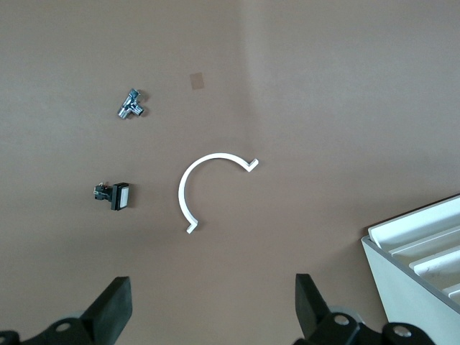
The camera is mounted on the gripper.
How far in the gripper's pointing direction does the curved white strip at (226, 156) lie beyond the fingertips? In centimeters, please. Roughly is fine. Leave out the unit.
39
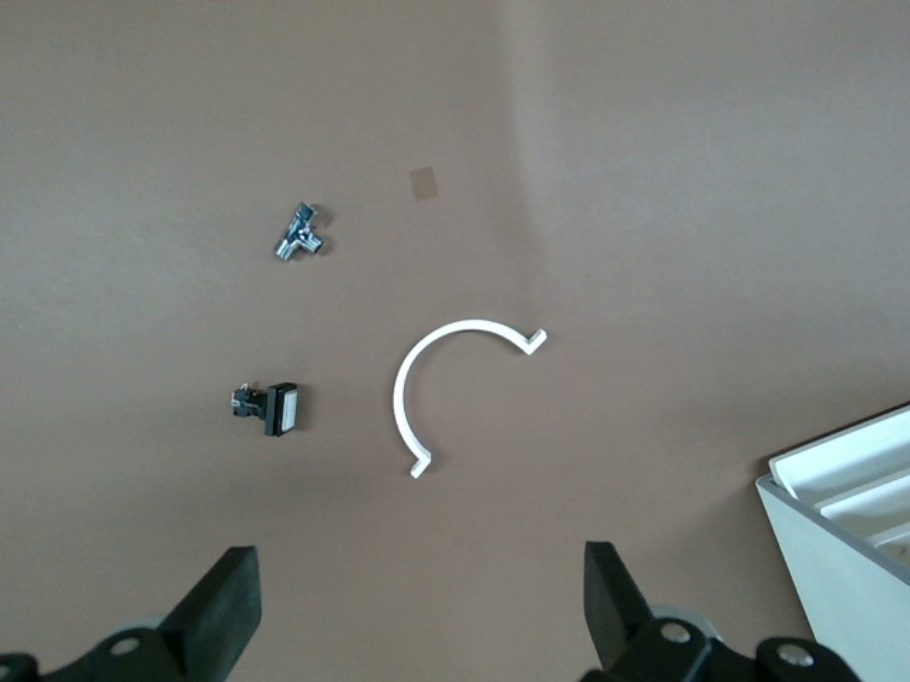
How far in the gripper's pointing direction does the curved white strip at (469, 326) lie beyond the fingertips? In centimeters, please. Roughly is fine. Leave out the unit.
40
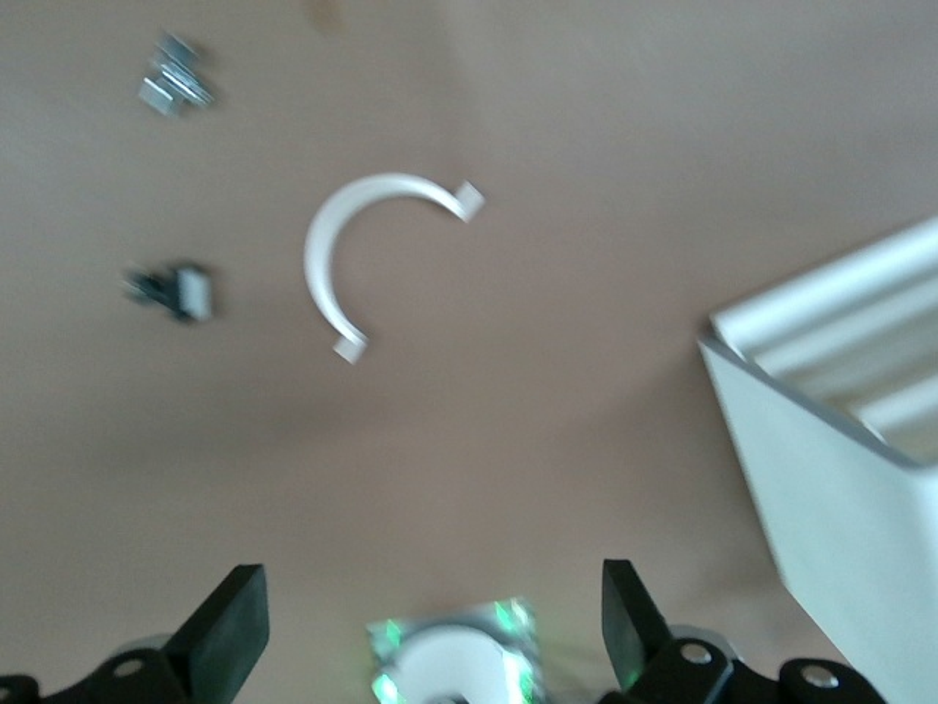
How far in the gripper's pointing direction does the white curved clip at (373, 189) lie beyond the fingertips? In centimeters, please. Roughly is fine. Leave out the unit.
36
